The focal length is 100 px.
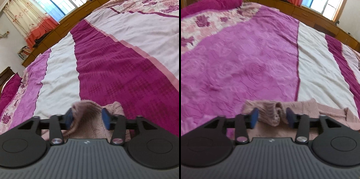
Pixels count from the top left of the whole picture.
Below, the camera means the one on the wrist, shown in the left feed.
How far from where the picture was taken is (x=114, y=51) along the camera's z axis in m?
0.290

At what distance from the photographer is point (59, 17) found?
204.4 cm

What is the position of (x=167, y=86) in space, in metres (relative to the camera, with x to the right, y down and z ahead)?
(0.117, -0.004, 0.122)

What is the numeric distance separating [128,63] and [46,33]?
2289mm

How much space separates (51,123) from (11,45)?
3.055 metres

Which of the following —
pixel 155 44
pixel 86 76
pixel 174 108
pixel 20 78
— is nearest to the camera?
pixel 174 108

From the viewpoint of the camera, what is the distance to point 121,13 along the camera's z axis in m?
0.491

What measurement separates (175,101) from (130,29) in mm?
301

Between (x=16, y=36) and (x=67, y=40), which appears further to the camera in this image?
(x=16, y=36)

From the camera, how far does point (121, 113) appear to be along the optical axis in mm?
146

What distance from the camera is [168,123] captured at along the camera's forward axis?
95 mm

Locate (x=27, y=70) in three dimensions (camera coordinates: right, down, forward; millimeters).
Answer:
(-737, -219, 1058)

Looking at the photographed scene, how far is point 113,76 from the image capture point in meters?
0.214

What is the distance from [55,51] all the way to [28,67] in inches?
21.37

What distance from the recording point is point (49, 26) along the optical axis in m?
1.855

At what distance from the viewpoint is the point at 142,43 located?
0.692 feet

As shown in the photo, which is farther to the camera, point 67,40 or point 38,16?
point 38,16
